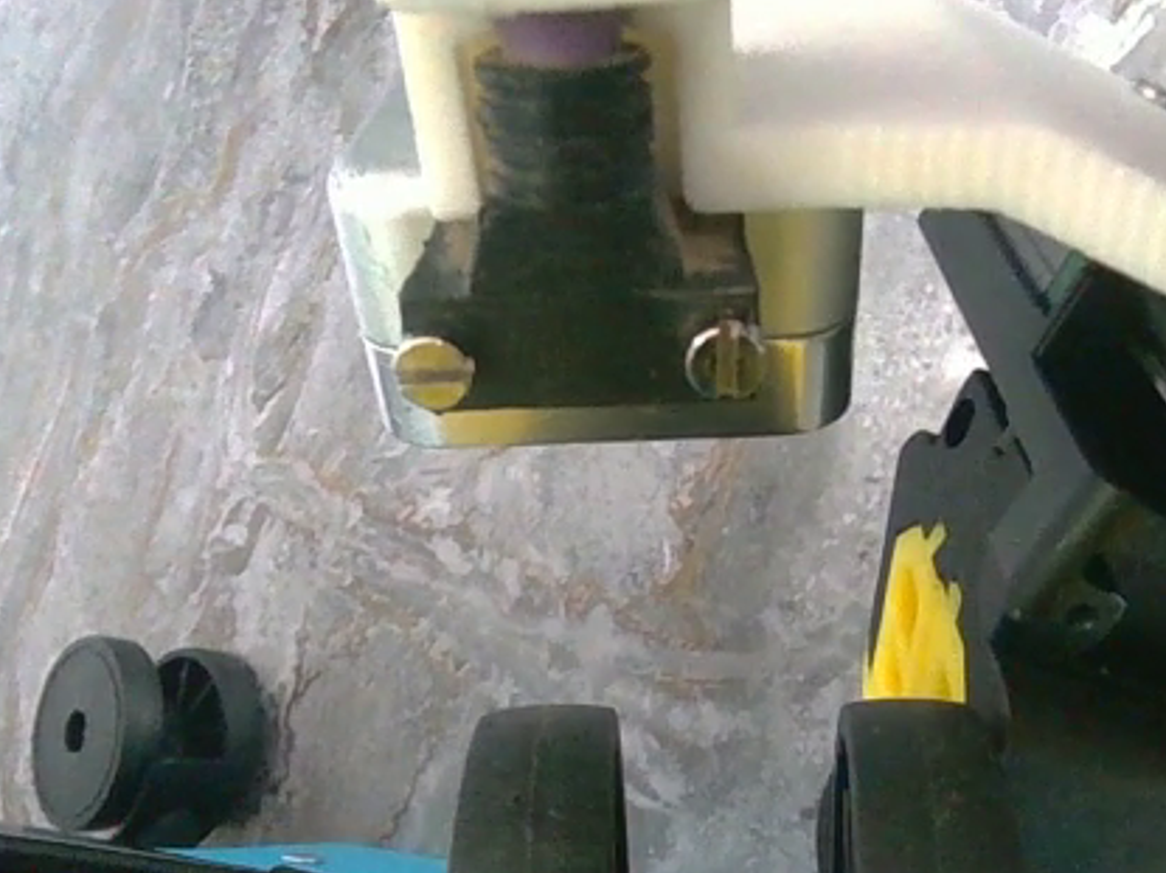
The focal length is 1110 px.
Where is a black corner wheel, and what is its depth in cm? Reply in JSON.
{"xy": [96, 734], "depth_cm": 32.1}
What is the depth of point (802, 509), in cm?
28.0
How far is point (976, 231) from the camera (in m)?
0.126
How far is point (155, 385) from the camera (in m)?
0.390
